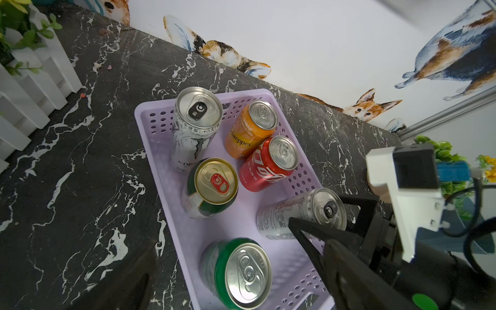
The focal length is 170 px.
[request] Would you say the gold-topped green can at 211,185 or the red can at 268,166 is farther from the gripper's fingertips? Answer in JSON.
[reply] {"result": "red can"}
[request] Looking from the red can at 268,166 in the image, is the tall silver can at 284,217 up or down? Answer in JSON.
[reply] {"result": "down"}
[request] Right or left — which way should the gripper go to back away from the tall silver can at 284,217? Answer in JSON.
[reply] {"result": "left"}
